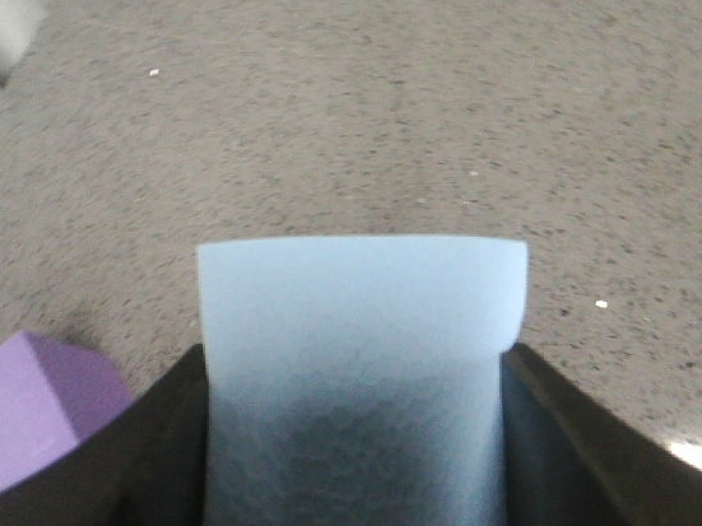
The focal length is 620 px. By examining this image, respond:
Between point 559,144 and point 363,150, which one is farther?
point 363,150

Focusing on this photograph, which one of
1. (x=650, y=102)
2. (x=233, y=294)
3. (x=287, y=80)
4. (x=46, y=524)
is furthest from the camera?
(x=287, y=80)

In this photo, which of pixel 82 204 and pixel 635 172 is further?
pixel 82 204

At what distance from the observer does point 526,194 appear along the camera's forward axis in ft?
0.935

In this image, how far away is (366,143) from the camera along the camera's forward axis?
31.1 centimetres

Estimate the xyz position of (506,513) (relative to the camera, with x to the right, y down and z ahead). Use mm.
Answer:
(26, 41, 105)

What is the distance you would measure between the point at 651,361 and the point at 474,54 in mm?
169

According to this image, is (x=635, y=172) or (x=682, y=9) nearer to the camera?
(x=635, y=172)

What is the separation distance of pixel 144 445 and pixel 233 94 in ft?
0.932

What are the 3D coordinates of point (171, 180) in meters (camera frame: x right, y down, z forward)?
(-0.094, -0.044, 0.329)

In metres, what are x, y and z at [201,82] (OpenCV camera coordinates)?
(-0.083, -0.101, 0.346)

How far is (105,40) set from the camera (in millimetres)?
371

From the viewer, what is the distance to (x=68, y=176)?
1.126ft

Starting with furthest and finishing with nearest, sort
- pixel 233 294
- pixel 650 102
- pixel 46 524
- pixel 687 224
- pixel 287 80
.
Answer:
1. pixel 287 80
2. pixel 650 102
3. pixel 687 224
4. pixel 233 294
5. pixel 46 524

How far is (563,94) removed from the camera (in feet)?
0.975

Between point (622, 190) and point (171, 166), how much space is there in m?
0.223

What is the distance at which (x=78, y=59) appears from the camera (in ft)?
1.216

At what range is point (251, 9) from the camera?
356 millimetres

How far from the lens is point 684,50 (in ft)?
0.957

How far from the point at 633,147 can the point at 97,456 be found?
0.883 ft

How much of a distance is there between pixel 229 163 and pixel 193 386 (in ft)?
0.789

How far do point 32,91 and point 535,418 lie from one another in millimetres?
372

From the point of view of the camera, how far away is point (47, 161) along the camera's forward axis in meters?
0.350
